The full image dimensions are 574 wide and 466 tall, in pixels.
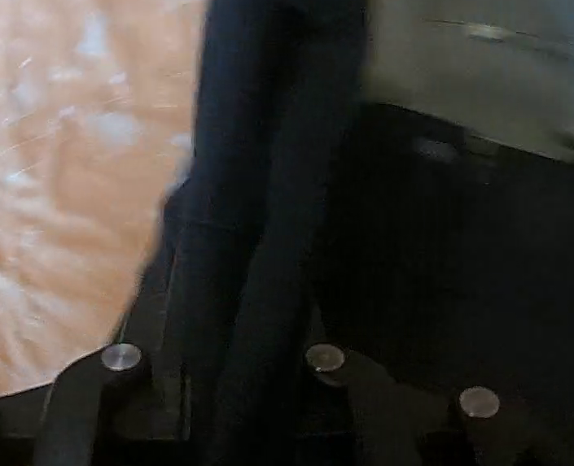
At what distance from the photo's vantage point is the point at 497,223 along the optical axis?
165 mm

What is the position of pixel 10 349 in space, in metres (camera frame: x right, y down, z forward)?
(-0.134, 0.063, 0.219)

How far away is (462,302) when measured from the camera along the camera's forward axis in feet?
0.53

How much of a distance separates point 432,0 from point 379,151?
0.08m

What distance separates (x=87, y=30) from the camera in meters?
0.29

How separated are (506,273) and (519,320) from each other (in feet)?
0.05

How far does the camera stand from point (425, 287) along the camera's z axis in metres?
0.17

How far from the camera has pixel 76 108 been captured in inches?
10.41

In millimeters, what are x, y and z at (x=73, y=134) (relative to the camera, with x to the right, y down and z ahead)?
(-118, -53, 257)

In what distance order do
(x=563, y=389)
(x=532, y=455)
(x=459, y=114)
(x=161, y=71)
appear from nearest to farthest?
(x=532, y=455), (x=563, y=389), (x=459, y=114), (x=161, y=71)

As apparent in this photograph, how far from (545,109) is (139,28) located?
23.0 cm

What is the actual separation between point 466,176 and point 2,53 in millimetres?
334

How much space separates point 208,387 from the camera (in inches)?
3.54

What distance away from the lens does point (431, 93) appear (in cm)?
19.2

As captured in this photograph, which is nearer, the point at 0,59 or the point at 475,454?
the point at 475,454

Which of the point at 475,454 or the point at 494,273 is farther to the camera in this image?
the point at 494,273

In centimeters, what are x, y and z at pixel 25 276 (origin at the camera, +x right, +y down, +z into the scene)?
(-13.0, 2.6, 22.9)

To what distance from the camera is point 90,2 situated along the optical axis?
30.2 centimetres

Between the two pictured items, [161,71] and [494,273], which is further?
[161,71]

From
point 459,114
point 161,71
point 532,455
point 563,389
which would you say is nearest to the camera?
point 532,455

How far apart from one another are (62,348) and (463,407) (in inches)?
7.25

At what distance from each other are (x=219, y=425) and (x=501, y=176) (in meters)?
0.13

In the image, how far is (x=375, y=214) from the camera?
0.590 feet
